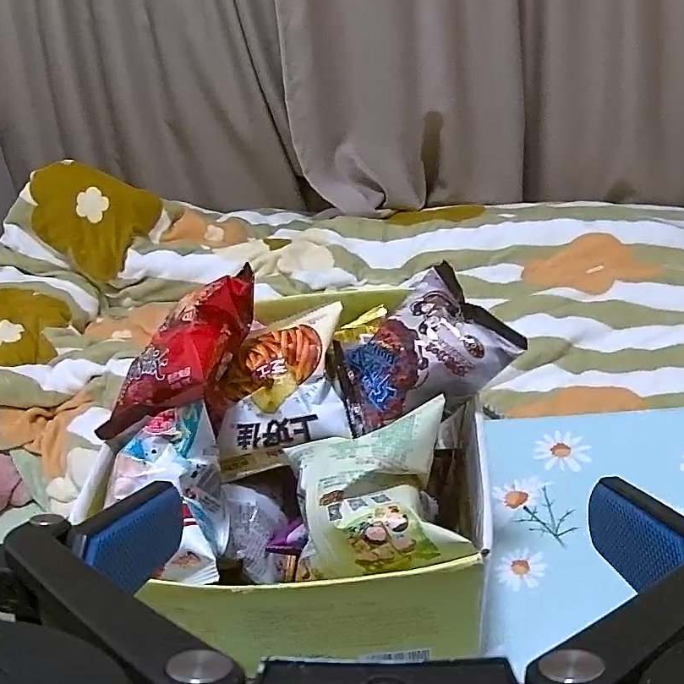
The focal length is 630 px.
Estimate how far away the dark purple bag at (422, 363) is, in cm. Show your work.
Physical size ≈ 6.7 cm
Endpoints: (384, 314), (453, 403)
Size in the image = √((453 − 384)² + (403 − 314)²) = 113 px
Distance from the camera = focal length × physical size ÷ size in the image = 630 × 6.7 ÷ 113 = 37.4 cm
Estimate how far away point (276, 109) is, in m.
1.442
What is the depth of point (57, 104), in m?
1.435
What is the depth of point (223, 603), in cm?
25.9
